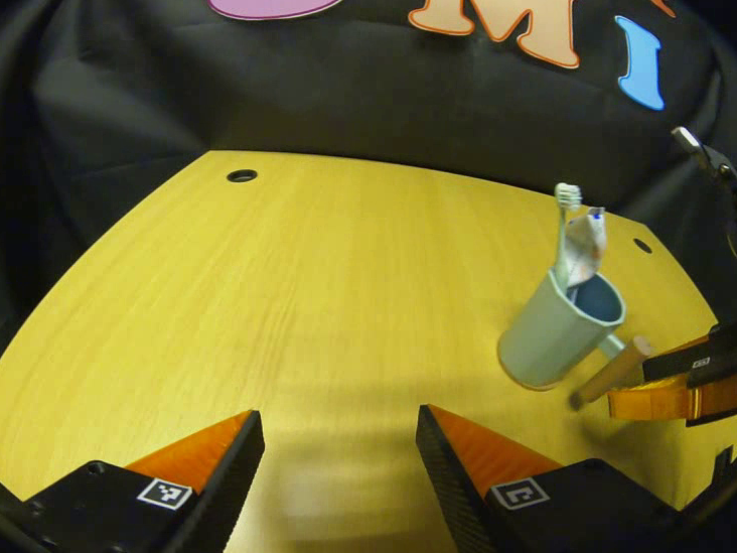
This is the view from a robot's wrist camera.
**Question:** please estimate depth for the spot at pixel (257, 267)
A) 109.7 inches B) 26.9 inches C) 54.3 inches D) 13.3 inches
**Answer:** D)

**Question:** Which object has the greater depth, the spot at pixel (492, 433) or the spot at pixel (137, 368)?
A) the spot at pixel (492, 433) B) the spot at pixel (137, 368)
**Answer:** B)

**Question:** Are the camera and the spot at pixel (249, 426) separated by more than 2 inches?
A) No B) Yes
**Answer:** B)

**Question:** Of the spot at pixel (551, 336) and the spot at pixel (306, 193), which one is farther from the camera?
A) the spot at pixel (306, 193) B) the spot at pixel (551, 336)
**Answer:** A)

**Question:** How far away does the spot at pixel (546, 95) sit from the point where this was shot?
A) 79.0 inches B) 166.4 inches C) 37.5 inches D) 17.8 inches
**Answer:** D)

